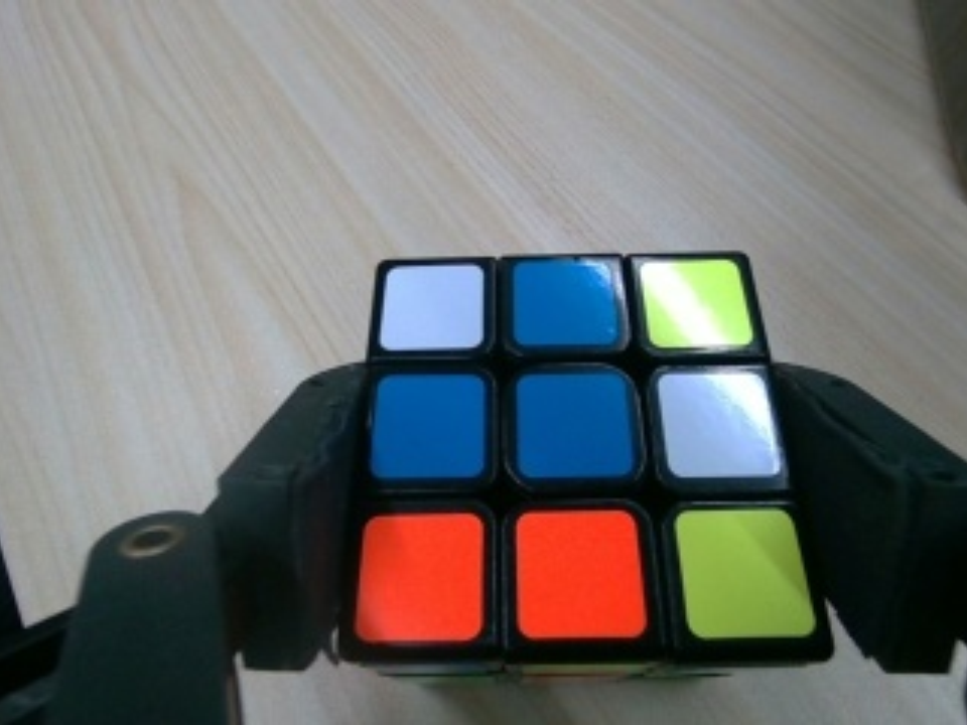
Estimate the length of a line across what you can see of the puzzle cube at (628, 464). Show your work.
True size ≈ 4.7 cm
Edge pixels: (365, 473), (784, 460)
Apparent size = √((784 − 365)² + (473 − 460)²) = 419 px
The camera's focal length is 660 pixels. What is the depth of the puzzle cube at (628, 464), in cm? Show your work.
Distance from the camera = focal length × true size ÷ apparent size = 660 × 4.7 ÷ 419 = 7.4 cm
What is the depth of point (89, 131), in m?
0.20
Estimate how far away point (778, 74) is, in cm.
20.0
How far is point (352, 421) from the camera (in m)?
0.08
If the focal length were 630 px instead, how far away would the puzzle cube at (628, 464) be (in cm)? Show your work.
Distance from the camera = focal length × true size ÷ apparent size = 630 × 4.7 ÷ 419 = 7.1 cm
